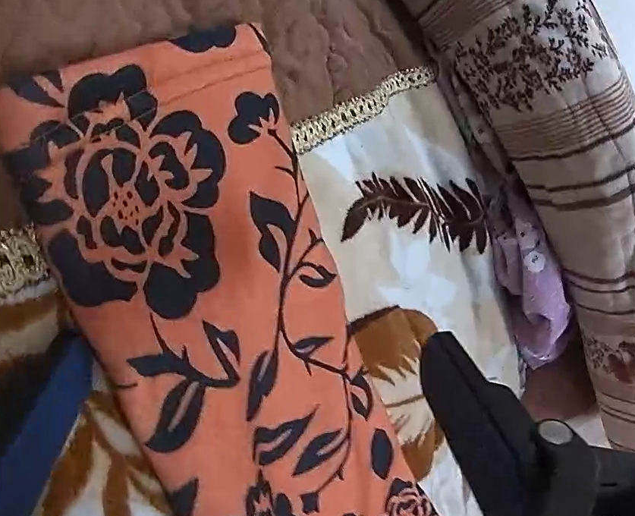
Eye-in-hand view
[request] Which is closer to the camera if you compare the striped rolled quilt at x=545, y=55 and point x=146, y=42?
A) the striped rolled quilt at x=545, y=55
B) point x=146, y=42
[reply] B) point x=146, y=42
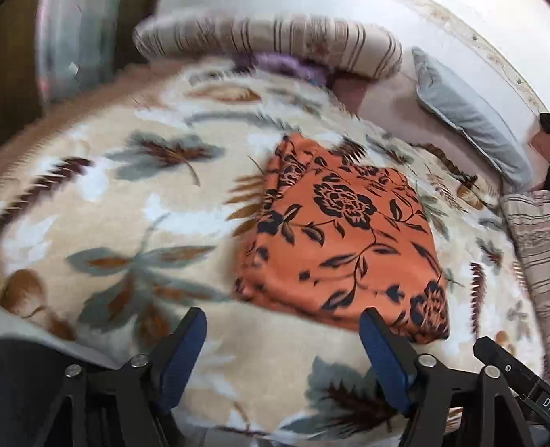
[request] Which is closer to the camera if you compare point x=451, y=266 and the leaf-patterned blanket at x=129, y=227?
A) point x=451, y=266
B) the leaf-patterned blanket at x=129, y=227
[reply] B) the leaf-patterned blanket at x=129, y=227
